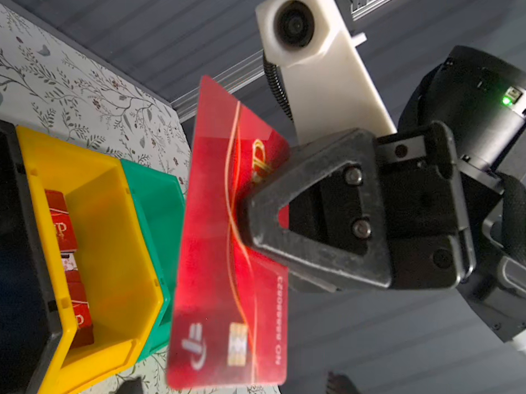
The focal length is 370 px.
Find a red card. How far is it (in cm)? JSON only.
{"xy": [230, 310], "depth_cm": 10.2}
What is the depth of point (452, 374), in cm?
67.7
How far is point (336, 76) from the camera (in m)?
0.172
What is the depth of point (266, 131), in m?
0.131
